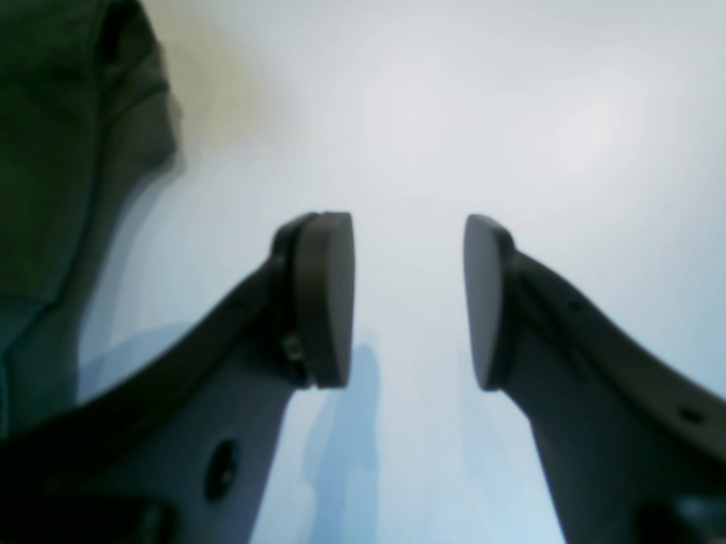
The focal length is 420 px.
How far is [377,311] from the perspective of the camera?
20.0 cm

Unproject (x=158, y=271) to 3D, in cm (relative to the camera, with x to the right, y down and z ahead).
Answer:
(-9.5, 0.0, 20.4)

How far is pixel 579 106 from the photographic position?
0.714ft

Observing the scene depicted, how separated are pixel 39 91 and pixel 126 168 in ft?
0.169

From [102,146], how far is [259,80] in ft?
0.264

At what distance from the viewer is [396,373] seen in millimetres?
194

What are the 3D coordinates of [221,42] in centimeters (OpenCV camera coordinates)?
(-7.2, -11.8, 22.0)

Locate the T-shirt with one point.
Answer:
[13, 151]

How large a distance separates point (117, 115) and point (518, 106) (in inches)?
7.95

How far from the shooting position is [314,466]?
189 millimetres

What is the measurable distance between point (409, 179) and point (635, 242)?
0.410ft

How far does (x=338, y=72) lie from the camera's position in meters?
0.219

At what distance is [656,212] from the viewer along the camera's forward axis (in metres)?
0.211

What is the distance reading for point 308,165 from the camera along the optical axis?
0.699 ft

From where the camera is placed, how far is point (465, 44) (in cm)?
22.4
